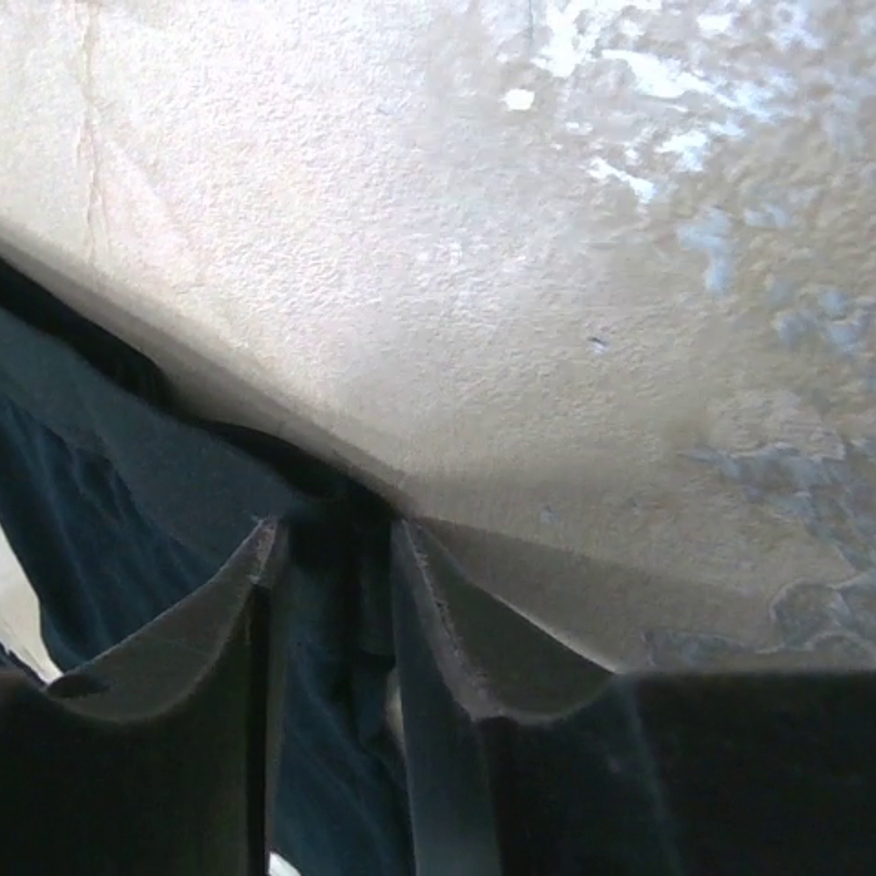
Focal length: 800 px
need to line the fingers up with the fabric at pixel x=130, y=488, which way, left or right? For the fabric at pixel x=130, y=488, it's left.
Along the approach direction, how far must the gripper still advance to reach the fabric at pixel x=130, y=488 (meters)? Something like 0.037 meters.
